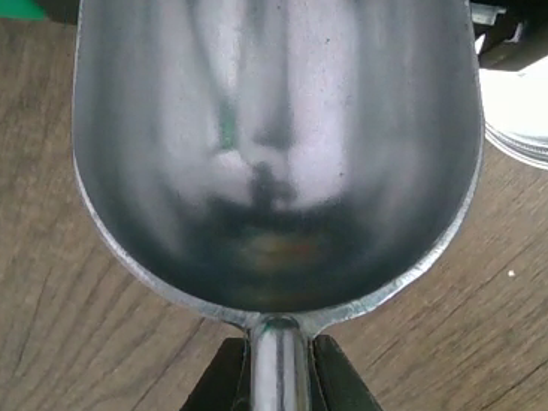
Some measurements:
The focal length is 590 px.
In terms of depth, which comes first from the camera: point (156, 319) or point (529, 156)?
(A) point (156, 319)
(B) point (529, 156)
B
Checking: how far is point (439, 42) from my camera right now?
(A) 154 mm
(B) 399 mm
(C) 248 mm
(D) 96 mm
D
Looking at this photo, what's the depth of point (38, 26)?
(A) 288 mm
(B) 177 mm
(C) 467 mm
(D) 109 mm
B
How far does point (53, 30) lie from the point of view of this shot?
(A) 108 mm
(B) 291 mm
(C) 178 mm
C
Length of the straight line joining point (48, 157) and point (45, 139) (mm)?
7 mm
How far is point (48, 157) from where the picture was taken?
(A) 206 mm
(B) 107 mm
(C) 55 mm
A
